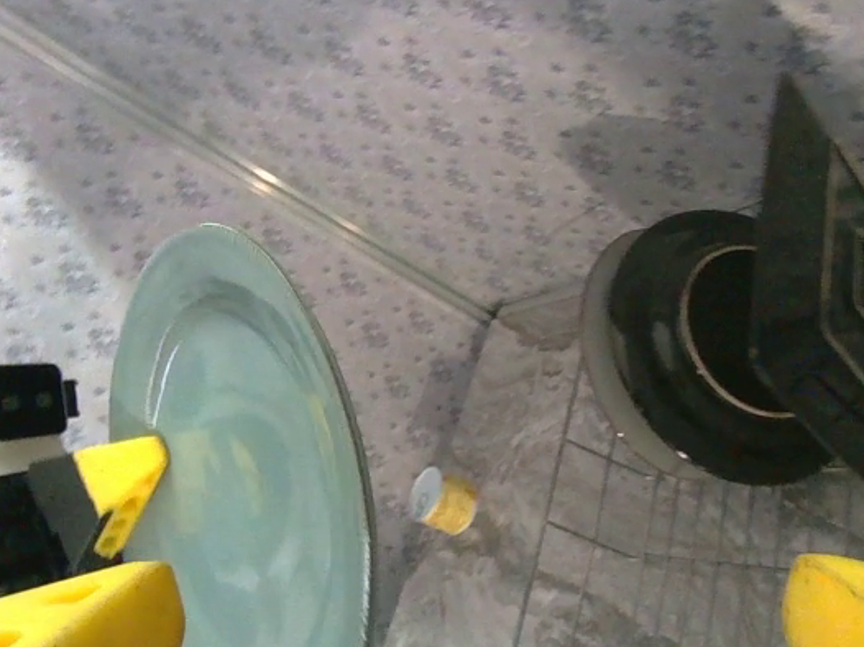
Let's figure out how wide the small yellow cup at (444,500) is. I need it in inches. Looks like 3.7 in.
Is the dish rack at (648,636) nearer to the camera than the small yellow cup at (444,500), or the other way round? The dish rack is the nearer one.
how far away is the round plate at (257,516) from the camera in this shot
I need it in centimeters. About 26.7 cm.
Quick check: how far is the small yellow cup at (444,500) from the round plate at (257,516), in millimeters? ~583 mm
